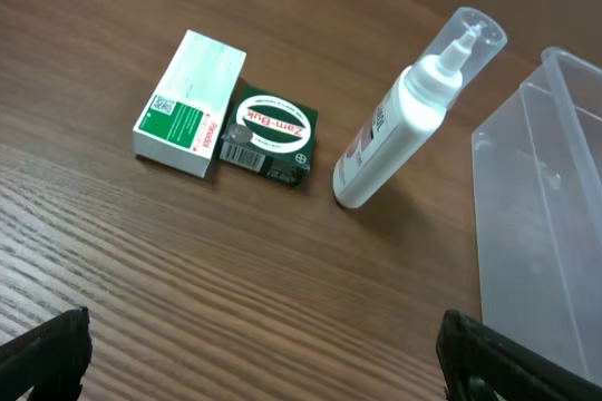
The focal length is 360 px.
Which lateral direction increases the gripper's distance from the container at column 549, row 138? Left
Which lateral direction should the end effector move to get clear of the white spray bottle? Left
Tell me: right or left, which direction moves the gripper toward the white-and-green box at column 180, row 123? Left
